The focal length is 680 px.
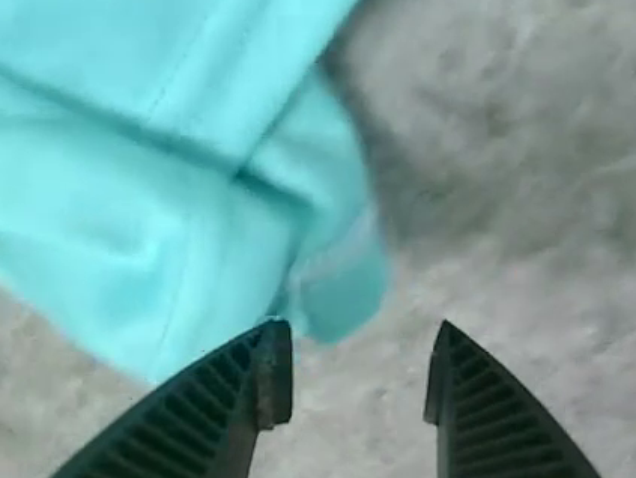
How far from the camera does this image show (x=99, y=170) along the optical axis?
0.140 metres

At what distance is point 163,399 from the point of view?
0.105 meters

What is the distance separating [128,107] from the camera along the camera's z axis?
14.2 cm

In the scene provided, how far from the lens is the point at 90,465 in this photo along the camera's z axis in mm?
91

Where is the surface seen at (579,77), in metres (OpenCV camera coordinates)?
(0.052, -0.032, 0.136)

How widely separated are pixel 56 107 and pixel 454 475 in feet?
0.350

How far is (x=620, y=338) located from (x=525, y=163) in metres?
0.053

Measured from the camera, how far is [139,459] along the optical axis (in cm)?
9.4

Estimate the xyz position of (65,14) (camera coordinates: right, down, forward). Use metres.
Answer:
(-0.050, -0.045, 0.135)

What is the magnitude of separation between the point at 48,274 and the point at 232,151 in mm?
50

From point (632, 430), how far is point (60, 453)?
0.502 ft

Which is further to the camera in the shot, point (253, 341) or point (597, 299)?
point (597, 299)

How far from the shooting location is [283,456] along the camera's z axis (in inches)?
7.38

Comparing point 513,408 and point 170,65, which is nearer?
point 513,408

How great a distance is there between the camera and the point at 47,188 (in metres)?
0.140

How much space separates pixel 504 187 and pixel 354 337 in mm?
51

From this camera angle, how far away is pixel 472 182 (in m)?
0.147

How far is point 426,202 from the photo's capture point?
150mm

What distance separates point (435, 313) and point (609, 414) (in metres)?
0.055

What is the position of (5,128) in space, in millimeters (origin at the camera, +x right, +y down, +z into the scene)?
(-64, -23, 140)

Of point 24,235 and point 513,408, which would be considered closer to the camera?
point 513,408
